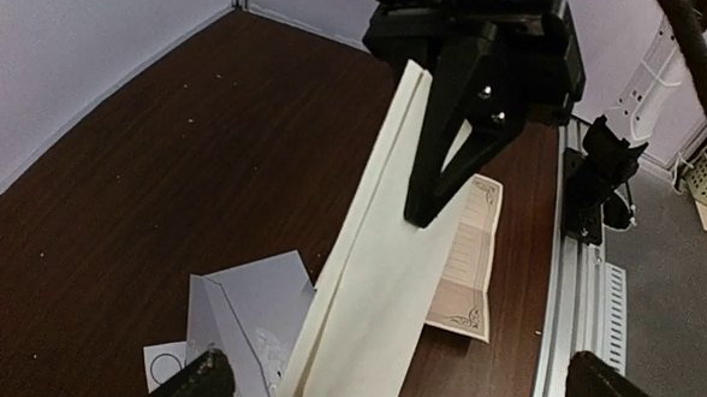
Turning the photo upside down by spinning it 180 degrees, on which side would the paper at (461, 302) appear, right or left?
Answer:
Left.
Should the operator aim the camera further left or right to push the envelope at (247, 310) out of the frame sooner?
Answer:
Right.
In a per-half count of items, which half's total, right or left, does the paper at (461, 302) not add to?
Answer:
Left.
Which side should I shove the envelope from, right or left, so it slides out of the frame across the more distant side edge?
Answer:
Left.
